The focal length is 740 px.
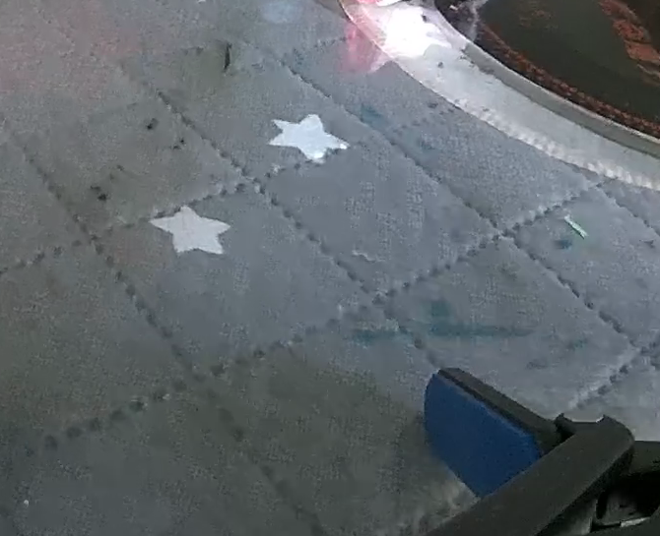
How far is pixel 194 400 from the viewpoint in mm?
162

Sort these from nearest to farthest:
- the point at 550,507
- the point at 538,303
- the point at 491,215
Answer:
the point at 550,507
the point at 538,303
the point at 491,215

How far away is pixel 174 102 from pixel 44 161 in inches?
2.09

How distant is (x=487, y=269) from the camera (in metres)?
0.207

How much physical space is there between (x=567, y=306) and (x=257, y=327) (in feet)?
0.289

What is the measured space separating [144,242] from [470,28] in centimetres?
20.3

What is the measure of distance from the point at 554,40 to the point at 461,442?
253mm

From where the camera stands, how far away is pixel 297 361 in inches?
6.87

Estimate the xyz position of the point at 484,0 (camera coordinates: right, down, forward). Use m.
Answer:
(0.083, -0.133, 0.352)

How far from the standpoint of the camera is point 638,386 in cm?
18.4

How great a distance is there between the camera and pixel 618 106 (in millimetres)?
294

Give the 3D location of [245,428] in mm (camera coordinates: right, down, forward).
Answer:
(-18, 36, 159)

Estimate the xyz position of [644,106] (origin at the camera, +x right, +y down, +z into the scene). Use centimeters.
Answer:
(14.3, -6.7, 30.0)

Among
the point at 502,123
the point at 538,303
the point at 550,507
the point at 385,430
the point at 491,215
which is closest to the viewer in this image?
the point at 550,507

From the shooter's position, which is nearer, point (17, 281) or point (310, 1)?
point (17, 281)

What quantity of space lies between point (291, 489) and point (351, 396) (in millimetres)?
28

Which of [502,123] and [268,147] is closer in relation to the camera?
[268,147]

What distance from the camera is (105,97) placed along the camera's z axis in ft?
0.788

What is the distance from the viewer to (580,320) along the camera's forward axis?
19.8cm

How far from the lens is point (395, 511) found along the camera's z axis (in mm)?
150

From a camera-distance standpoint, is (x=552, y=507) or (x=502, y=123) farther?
(x=502, y=123)

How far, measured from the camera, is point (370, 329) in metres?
0.185

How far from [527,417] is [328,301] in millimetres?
80
